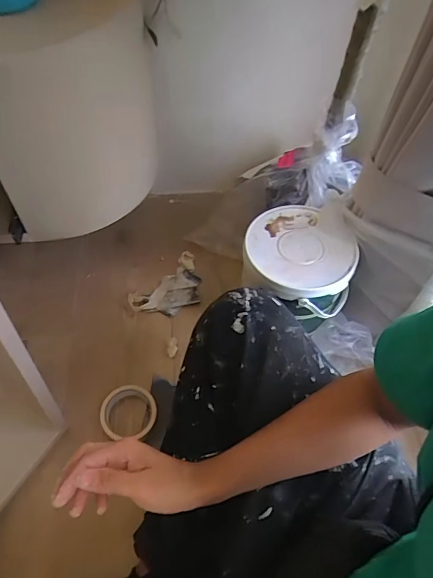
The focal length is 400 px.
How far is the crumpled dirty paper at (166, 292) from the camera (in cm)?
85.4
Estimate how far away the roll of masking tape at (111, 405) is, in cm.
70.7
